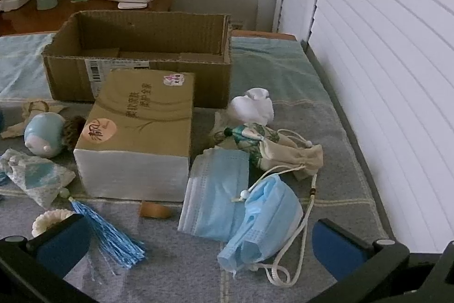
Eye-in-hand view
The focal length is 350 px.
Swinging the camera right or left: which one points it more away from the blue tassel?
A) right B) left
A)
Looking at the front of a transparency of this image, is the tissue pack on the right or left of the blue face masks?
A) left B) right
A)
In a left-right flipped copy of this picture, which side would the tissue pack be on relative to the drawstring pouch, right or left?
A) right B) left
A)
If paint floods the photo upward from the bottom, does the blue tassel stay clear of it longer than the drawstring pouch?
A) no B) yes
A)
